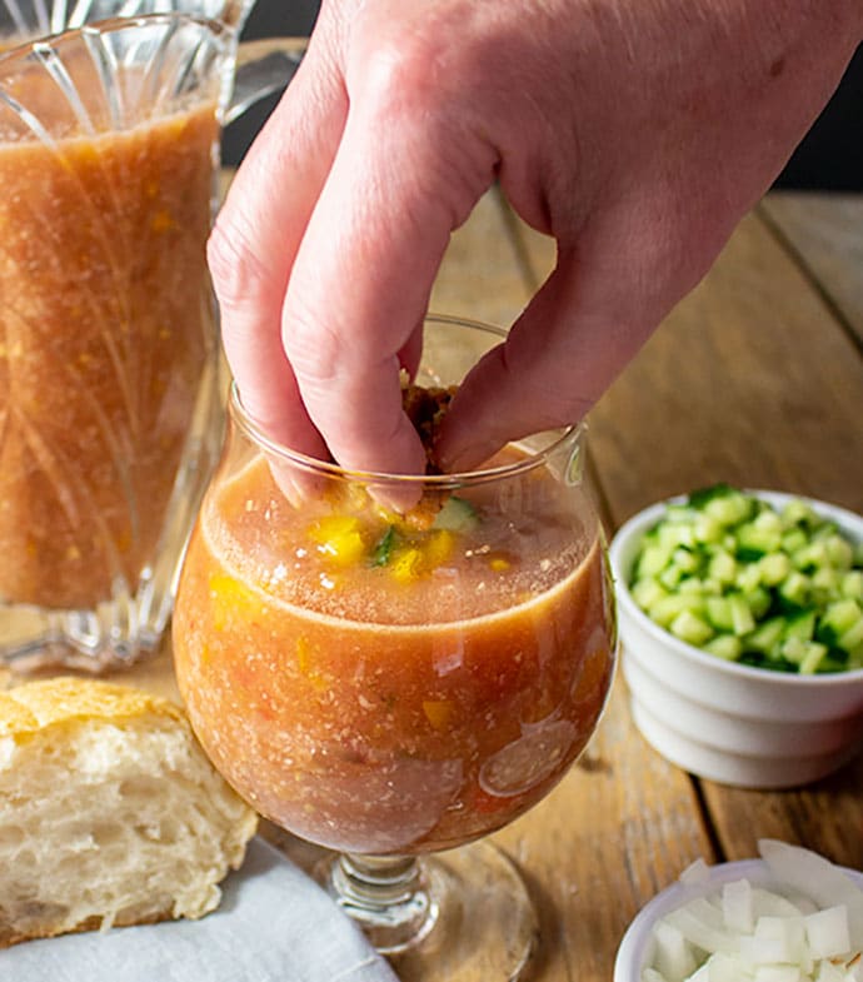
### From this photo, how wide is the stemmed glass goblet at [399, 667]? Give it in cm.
Roughly 9.5 centimetres

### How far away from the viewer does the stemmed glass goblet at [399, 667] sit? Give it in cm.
Roughly 45.1 centimetres

